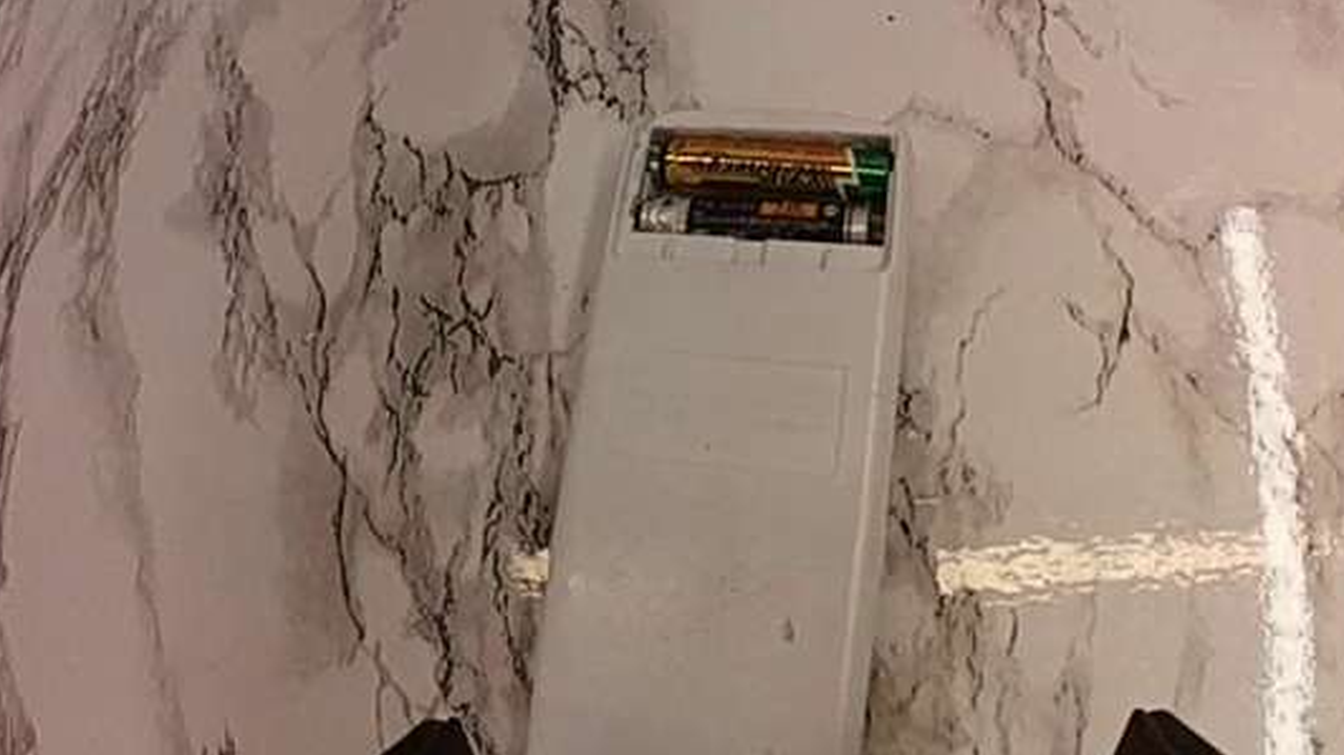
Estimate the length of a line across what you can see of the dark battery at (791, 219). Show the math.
Real size ≈ 4.4 cm
Edges: (637, 212), (882, 224)
Size in the image = √((882 - 637)² + (224 - 212)²) = 245 px
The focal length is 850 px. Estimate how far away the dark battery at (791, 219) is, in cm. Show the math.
Distance from the camera = focal length × real size / size in the image = 850 × 4.4 / 245 = 15.3 cm
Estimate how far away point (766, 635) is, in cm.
12.4
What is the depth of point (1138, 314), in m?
0.151
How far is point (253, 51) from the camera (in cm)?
20.0
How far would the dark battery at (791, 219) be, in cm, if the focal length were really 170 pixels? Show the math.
Distance from the camera = focal length × real size / size in the image = 170 × 4.4 / 245 = 3.1 cm
